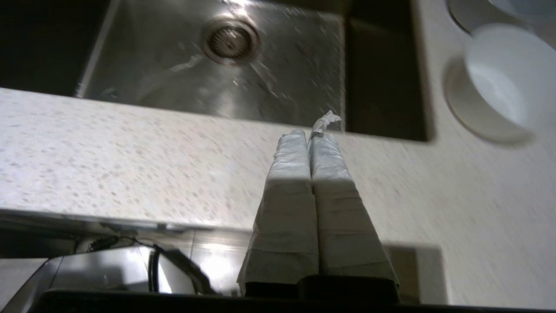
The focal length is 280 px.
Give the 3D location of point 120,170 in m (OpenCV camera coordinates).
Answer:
(-0.135, 0.011, 0.236)

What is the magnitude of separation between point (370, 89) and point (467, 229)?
267 millimetres

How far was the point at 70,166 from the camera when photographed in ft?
0.760

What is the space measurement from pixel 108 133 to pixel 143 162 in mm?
42

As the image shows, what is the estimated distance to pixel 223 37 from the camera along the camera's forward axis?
566 mm

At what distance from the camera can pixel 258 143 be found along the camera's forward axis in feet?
0.853

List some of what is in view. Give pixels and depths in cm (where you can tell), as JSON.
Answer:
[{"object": "sink", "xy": [208, 70], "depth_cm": 53.7}, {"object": "white bowl", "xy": [499, 82]}, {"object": "counter", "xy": [130, 148], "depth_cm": 24.4}]

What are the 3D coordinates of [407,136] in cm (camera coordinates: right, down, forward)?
(14.8, -2.4, 32.1)

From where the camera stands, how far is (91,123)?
9.75 inches

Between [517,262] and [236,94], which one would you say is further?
[236,94]

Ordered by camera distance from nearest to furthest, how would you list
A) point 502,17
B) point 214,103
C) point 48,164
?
point 48,164 < point 502,17 < point 214,103

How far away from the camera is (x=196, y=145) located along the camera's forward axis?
254 millimetres

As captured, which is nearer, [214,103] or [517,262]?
[517,262]

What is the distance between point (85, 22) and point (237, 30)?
26.9 centimetres

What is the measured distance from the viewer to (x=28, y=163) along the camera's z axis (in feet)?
0.747

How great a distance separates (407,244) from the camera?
0.786 feet

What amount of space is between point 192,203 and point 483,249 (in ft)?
0.839

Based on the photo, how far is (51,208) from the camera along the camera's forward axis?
0.714 ft
